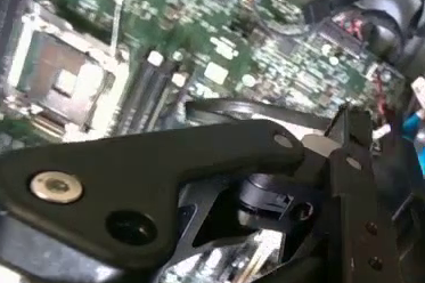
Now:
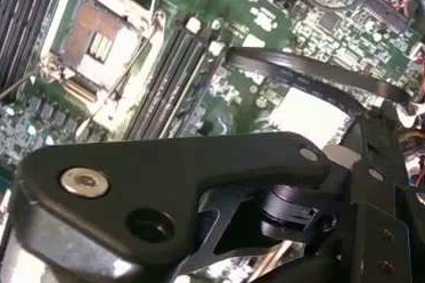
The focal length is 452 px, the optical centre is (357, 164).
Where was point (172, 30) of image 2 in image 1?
[136, 63]
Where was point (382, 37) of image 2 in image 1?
[339, 59]
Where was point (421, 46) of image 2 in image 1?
[376, 67]
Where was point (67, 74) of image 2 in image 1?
[35, 110]
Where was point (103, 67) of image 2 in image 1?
[69, 101]
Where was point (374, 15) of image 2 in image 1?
[329, 39]
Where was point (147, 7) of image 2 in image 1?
[108, 42]
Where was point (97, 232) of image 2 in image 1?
on the gripper
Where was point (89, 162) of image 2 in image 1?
on the gripper
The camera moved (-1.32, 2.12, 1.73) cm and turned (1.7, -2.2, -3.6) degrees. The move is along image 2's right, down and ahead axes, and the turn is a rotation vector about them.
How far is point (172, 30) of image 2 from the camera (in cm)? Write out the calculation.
In image 1: (136, 63)
Lens distortion: small
With the camera's turn undone = (136, 63) rotated by (-1.7, 2.2, 3.6) degrees = (165, 66)
Shift in y = 66 - 30 = 36 px
Pixels from centre = 66 - 164 = -98 px
Depth = (focal length * move down - pixels from centre * move ahead) / shift = (452 * 2.12 - (-98) * 1.73) / 36 = (958.24 - (-169.54)) / 36 = 1127.78 / 36 = 31.3 cm
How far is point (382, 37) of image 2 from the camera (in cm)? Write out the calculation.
In image 1: (339, 59)
Lens distortion: small
With the camera's turn undone = (339, 59) rotated by (-1.7, 2.2, 3.6) degrees = (363, 73)
Shift in y = 73 - 37 = 36 px
Pixels from centre = 73 - 164 = -91 px
Depth = (focal length * move down - pixels from centre * move ahead) / shift = (452 * 2.12 - (-91) * 1.73) / 36 = (958.24 - (-157.43)) / 36 = 1115.67 / 36 = 31.0 cm
